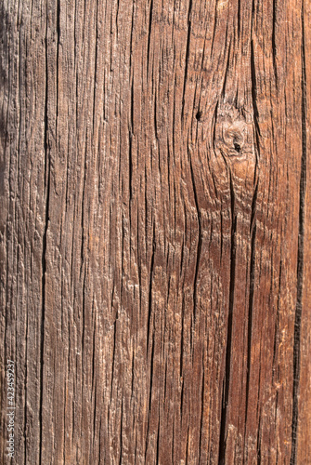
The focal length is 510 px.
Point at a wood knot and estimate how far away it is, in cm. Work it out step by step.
Location: (234, 133)
Opposite edges: (226, 105), (241, 158)
Size in the image = √((241 − 226)² + (158 − 105)²) = 55 px
Physical size ≈ 2.8 cm
Depth = focal length × physical size / size in the image = 510 × 2.8 / 55 = 26.0 cm
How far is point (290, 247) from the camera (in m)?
0.271
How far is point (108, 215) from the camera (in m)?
0.269
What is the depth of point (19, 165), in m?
0.279
